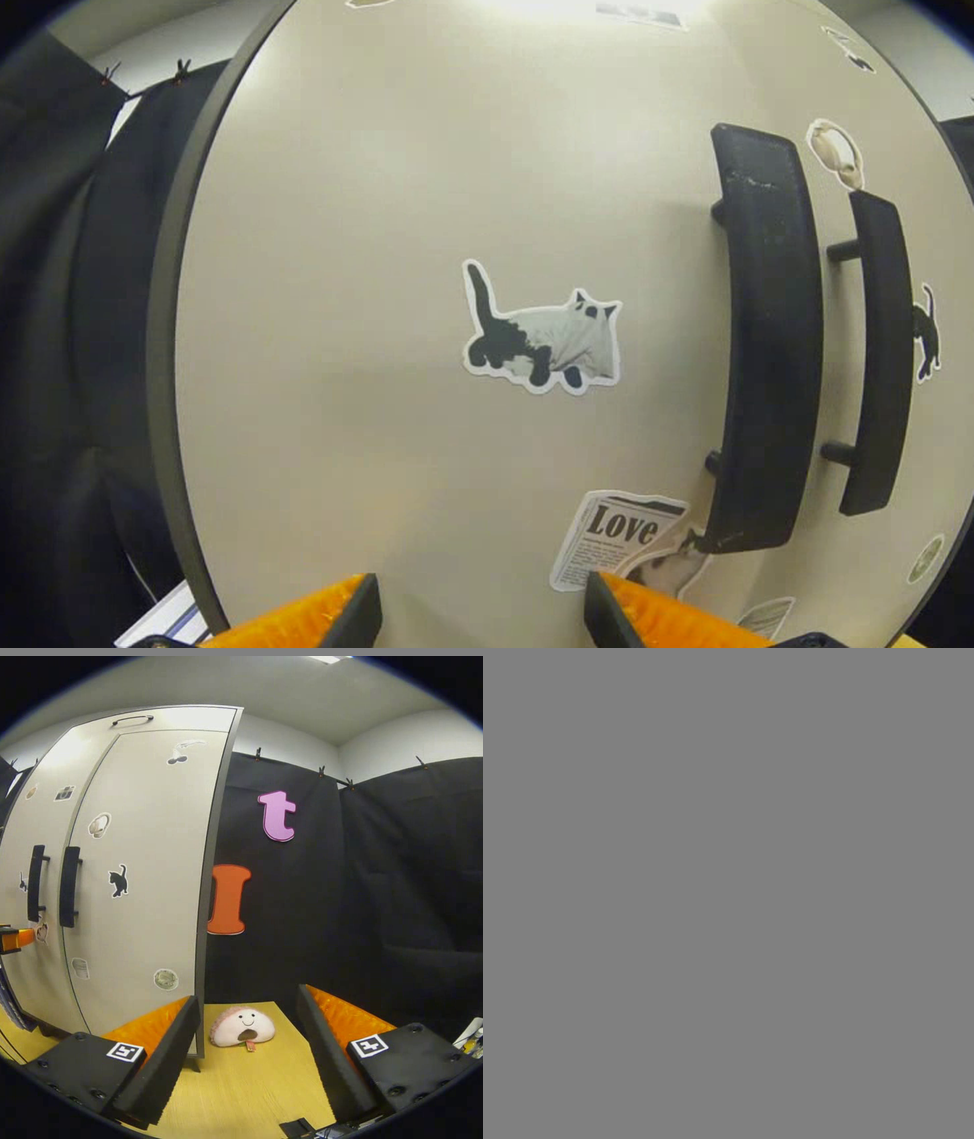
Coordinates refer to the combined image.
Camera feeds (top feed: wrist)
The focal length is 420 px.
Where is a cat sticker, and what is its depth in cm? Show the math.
Position in the image: (548, 341)
Opposite edges: (471, 318), (621, 358)
Size in pixels = √((621 - 471)² + (358 - 318)²) = 155 px
Real size ≈ 5.1 cm
Distance = focal length · real size / size in pixels = 420 · 5.1 / 155 = 13.8 cm
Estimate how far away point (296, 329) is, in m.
0.140
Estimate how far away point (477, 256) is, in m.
0.134
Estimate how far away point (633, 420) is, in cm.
13.6
